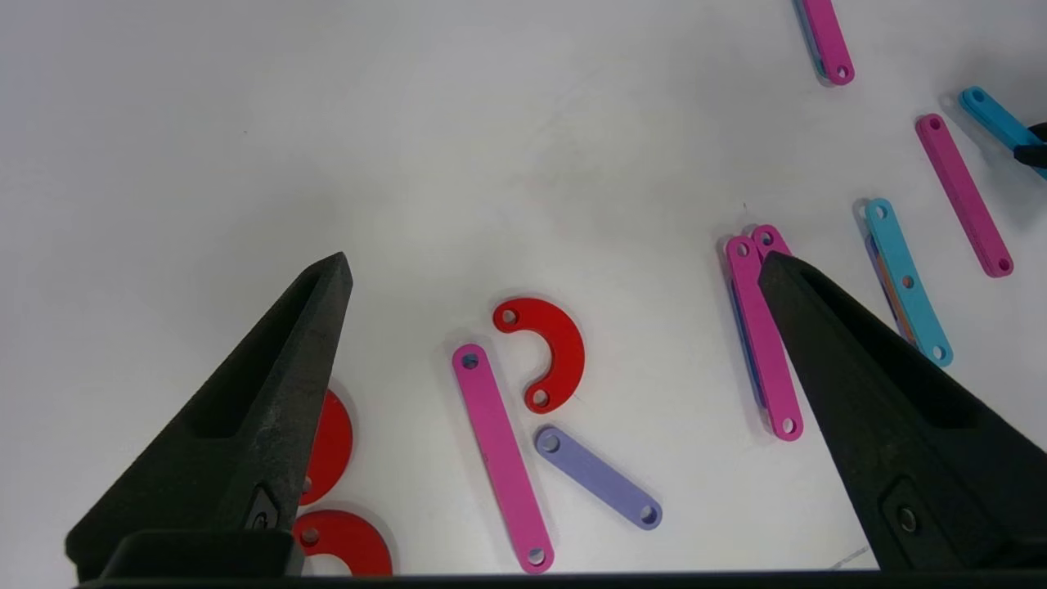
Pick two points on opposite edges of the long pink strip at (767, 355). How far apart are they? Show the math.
True span ~ 12.9 cm
Edge pixels: (736, 237), (790, 440)
Span in the image = sqrt((790 - 736)**2 + (440 - 237)**2) = 210 px
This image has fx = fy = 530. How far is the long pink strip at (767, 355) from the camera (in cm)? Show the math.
Distance from the camera = focal length * true span / span in the image = 530 * 12.9 / 210 = 32.6 cm
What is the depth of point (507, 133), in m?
0.332
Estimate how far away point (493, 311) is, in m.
0.314
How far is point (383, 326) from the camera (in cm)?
30.2
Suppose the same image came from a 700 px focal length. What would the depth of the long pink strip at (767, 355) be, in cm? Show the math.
Distance from the camera = focal length * true span / span in the image = 700 * 12.9 / 210 = 43.0 cm
